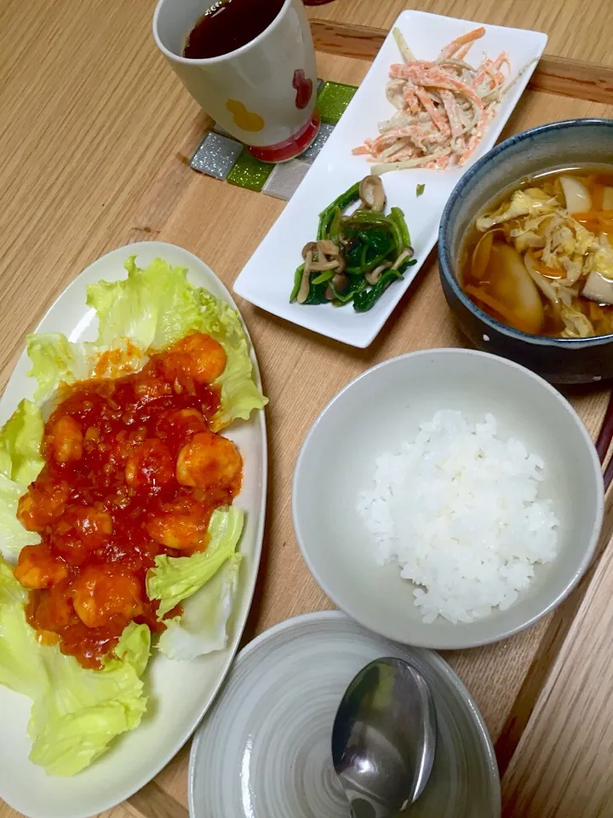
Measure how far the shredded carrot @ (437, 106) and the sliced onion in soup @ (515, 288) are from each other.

12.9 centimetres.

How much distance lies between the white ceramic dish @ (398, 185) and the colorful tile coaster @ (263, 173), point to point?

8.2 centimetres.

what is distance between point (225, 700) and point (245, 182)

28.2 centimetres.

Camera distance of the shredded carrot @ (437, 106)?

52.5 centimetres.

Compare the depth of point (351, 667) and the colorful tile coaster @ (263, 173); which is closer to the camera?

Point (351, 667).

